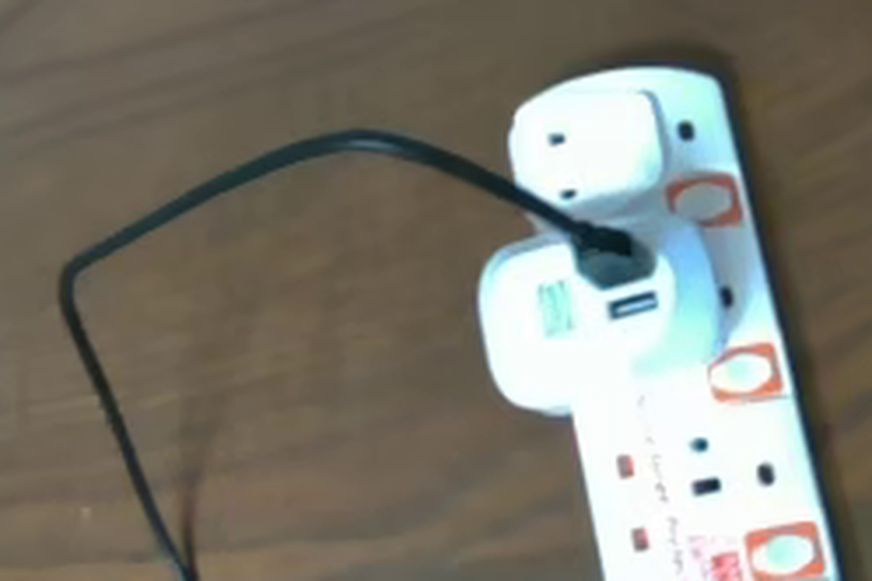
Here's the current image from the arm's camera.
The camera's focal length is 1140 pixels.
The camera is 36.5 cm above the work surface.
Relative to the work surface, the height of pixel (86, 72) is 0.0 cm.
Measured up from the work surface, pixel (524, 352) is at 5.7 cm.
